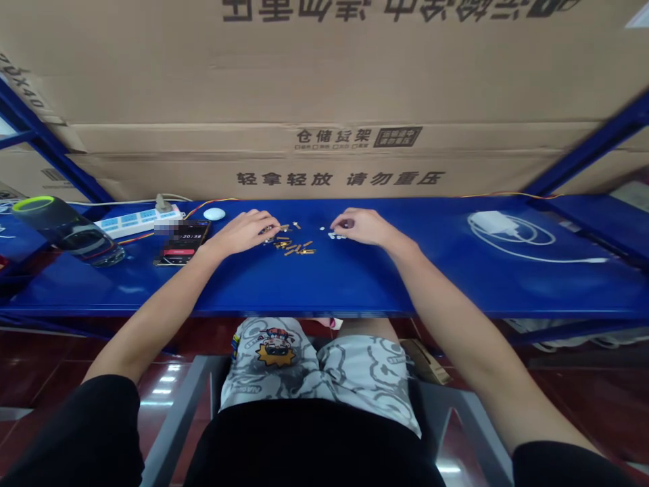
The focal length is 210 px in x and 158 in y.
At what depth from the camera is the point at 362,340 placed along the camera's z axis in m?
0.535

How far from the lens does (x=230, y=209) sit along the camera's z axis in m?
0.514

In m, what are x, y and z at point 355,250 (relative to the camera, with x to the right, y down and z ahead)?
(0.060, 0.019, 0.469)

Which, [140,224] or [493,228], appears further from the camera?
[493,228]

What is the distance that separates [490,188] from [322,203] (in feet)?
1.395

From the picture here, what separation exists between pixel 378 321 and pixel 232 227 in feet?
1.630

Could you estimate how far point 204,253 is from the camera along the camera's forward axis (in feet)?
1.040

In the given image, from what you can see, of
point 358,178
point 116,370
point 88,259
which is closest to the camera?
point 116,370

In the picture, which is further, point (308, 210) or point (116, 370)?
point (308, 210)

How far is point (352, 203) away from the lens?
2.106 feet

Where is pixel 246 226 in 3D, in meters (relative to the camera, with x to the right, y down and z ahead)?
(-0.137, -0.041, 0.362)

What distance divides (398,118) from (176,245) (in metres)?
0.536

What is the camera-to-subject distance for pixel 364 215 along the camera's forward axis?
16.07 inches

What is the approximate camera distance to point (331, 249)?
0.454 meters

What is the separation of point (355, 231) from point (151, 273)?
44.5 cm

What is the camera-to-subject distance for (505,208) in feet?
2.261

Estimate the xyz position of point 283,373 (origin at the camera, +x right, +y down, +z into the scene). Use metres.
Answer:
(-0.086, 0.359, 0.440)

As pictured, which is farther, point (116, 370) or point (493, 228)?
point (493, 228)

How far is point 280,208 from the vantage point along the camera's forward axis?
1.841ft

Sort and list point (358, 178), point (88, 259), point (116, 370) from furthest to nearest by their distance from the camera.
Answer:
point (358, 178)
point (88, 259)
point (116, 370)

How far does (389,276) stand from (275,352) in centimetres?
34.0

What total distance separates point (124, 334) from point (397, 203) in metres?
0.705

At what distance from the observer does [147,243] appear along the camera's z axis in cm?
39.2
